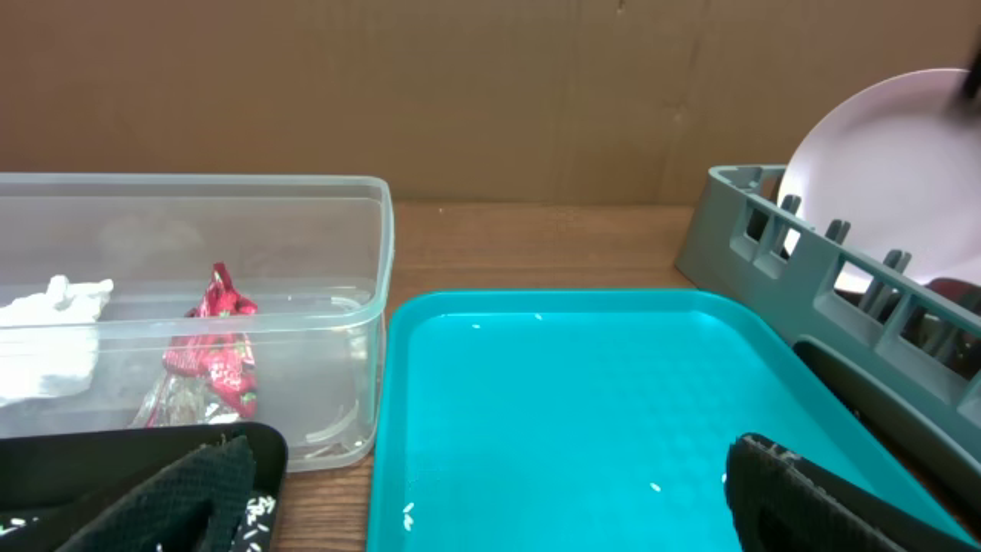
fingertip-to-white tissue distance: 0.224 m.
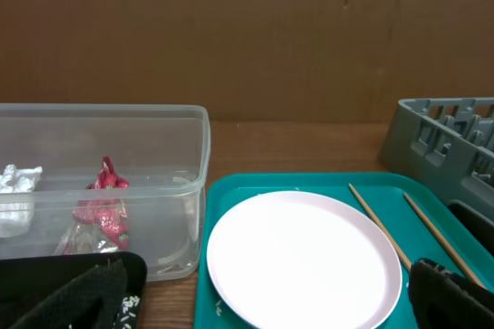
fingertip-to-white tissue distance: 0.231 m.
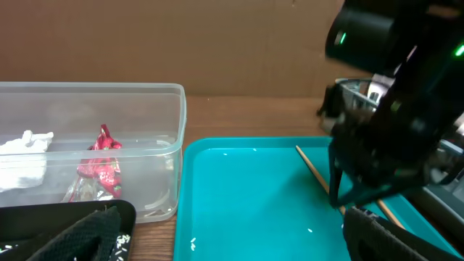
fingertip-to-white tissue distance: 0.227 m.
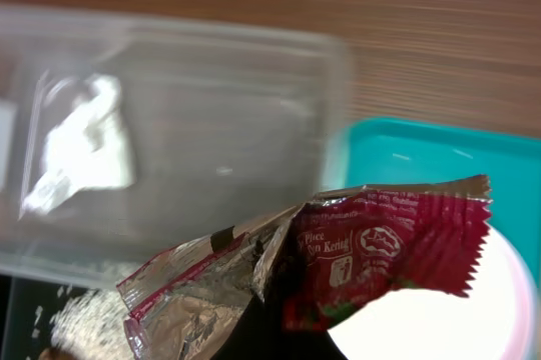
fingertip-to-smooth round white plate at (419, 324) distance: 0.253 m.
